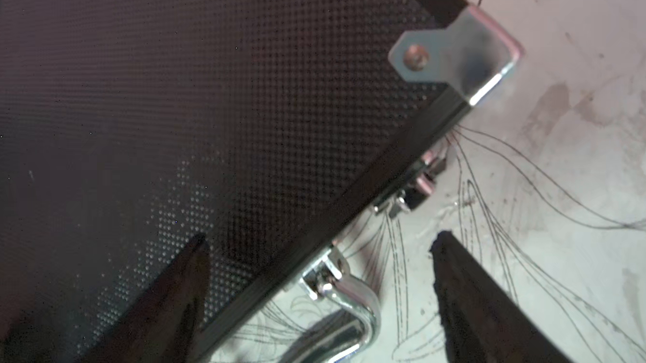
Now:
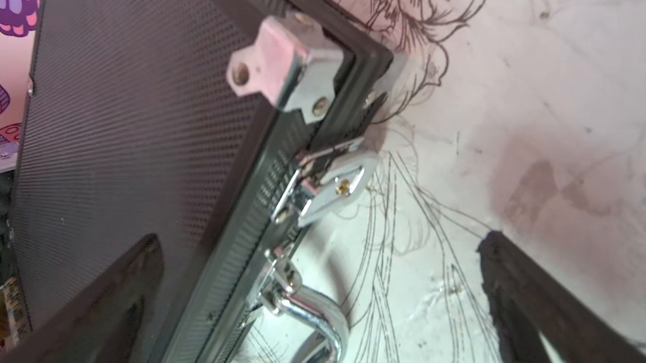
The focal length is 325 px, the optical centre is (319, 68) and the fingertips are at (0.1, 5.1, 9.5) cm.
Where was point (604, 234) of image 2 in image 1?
[606, 140]
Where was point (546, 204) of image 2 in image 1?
[560, 119]
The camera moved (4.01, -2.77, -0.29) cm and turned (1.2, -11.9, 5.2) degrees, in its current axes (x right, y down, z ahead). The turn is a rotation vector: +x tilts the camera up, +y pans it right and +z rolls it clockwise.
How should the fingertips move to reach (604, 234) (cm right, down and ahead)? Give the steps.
Same point in image 1: (606, 140)
Lens distortion: small
With the camera's turn undone = (606, 140) rotated by (-1.2, 11.9, -5.2) degrees = (766, 130)
Parallax in x = 766 - 604 = 162 px
Pixels from centre = 766 - 319 = 447 px
Depth = (focal length · move right - pixels from centre · move ahead) / parallax = (325 · 4.01 - 447 · (-0.29)) / 162 = (1303.25 - (-129.63)) / 162 = 1432.88 / 162 = 8.8 cm
Right of the camera ≈ 7.8 cm
Down from the camera ≈ 4.2 cm
From the fingertips = (right, down, depth) - fingertips = (7.8, 4.2, 8.8) - (0.1, 5.1, 9.5) = (7.7, -0.9, -0.7) cm
If I closed now, would that point be between the fingertips? no
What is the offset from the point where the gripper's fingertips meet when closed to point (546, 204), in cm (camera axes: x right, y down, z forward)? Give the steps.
Same point in image 1: (560, 119)
Lens distortion: small
With the camera's turn undone = (560, 119) rotated by (-1.2, 11.9, -5.2) degrees = (692, 107)
Parallax in x = 692 - 546 = 146 px
Pixels from centre = 692 - 319 = 373 px
Depth = (focal length · move right - pixels from centre · move ahead) / parallax = (325 · 4.01 - 373 · (-0.29)) / 146 = (1303.25 - (-108.17)) / 146 = 1411.42 / 146 = 9.7 cm
Right of the camera ≈ 6.8 cm
Down from the camera ≈ 3.8 cm
From the fingertips = (right, down, depth) - fingertips = (6.8, 3.8, 9.7) - (0.1, 5.1, 9.5) = (6.7, -1.3, 0.2) cm
If I closed now, would that point be between the fingertips? no
